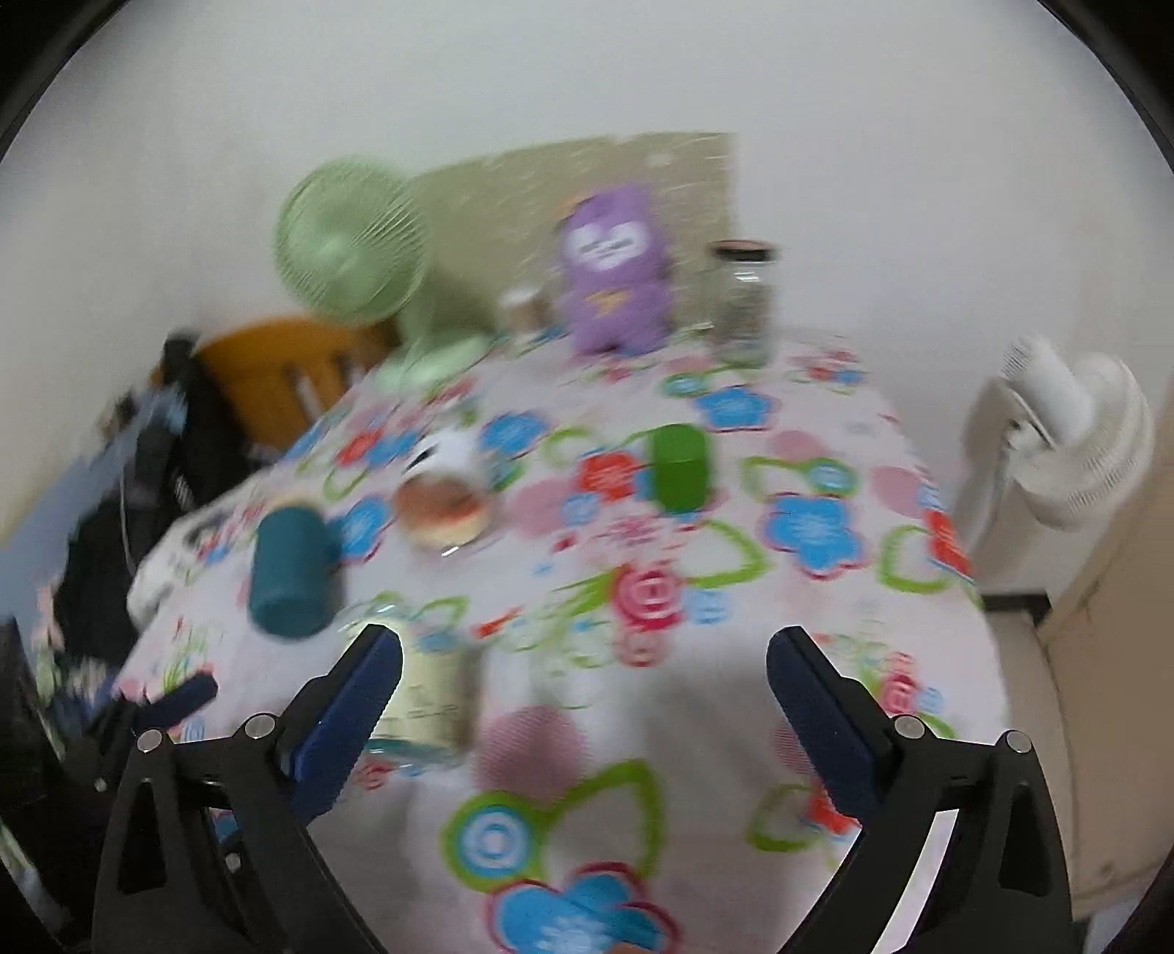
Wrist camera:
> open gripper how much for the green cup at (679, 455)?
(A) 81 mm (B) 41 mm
B
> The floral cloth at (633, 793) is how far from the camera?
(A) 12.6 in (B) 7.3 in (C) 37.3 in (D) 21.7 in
B
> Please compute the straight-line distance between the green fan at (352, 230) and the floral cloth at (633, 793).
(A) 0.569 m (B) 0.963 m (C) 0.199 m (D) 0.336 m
A
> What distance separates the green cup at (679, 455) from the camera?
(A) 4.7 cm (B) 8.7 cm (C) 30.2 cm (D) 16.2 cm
C
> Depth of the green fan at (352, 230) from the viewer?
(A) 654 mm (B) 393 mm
B
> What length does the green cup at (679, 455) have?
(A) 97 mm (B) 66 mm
B
